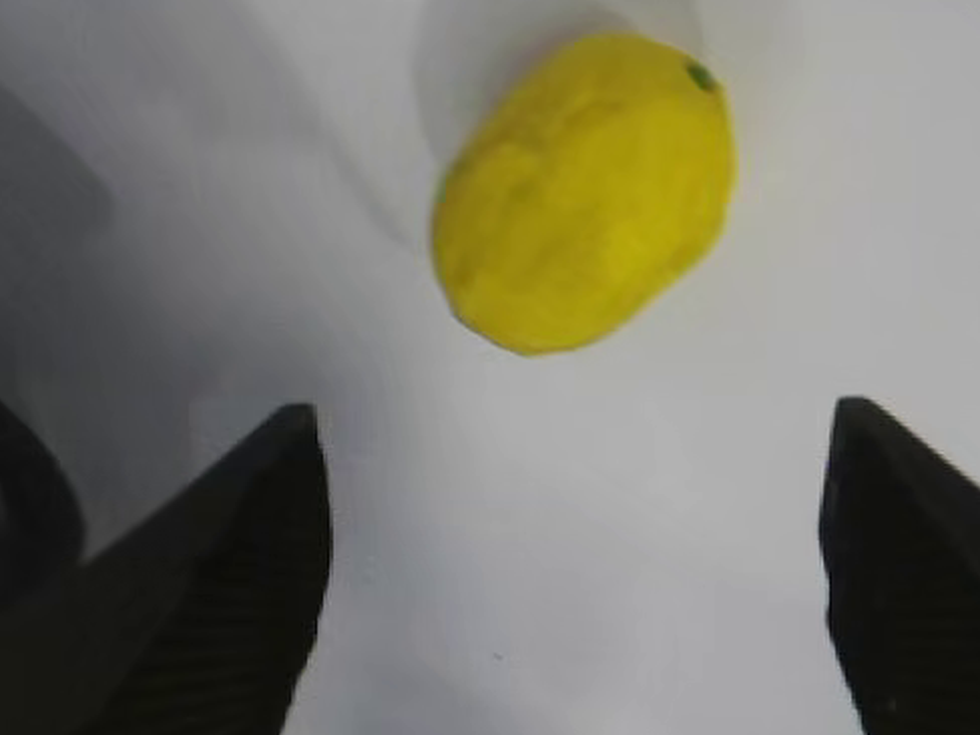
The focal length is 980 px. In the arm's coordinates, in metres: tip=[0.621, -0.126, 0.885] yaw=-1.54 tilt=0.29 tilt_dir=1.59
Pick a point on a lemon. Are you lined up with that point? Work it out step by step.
Lemon: pixel (587, 193)
Going straight down, the gripper lands at: (654, 285)
Gap right in the picture ≈ -0.013 m
Gap up in the picture ≈ 0.015 m
Picture right, in the arm's axes = (cos(yaw), sin(yaw)) = (cos(-1.54), sin(-1.54)) = (0.031, -1.000)
Picture up, in the arm's axes = (-sin(yaw), cos(yaw)) = (1.000, 0.031)
Move = gap right × picture right + gap up × picture up = -0.013 × (0.031, -1.000) + 0.015 × (1.000, 0.031) = (0.015, 0.013) m
Goal = tip + move = (0.621, -0.126) + (0.015, 0.013) = (0.636, -0.113) m
Length of the move = √(0.015² + 0.013²) = 0.01985 m
Lined up (within 0.02 m)? 0.01985 < 0.02, so yes
